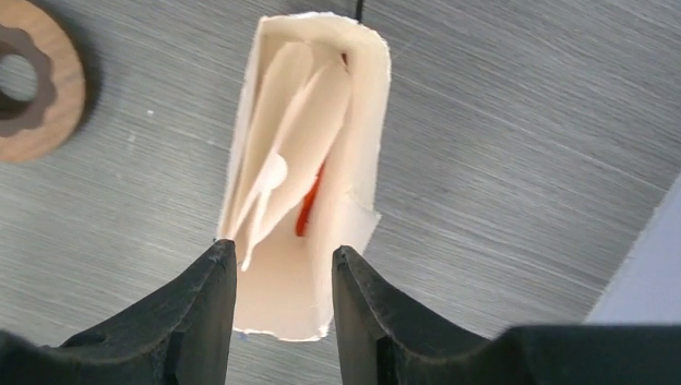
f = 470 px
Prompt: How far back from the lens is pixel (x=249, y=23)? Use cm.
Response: About 29.8cm

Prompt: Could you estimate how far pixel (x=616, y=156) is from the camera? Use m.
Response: About 0.366m

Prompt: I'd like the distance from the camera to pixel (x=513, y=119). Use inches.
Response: About 13.6in

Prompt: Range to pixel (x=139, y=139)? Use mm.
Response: About 306mm

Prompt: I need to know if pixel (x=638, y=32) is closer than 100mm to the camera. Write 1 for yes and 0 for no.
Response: 0

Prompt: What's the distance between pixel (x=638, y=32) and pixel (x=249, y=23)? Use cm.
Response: About 26.5cm

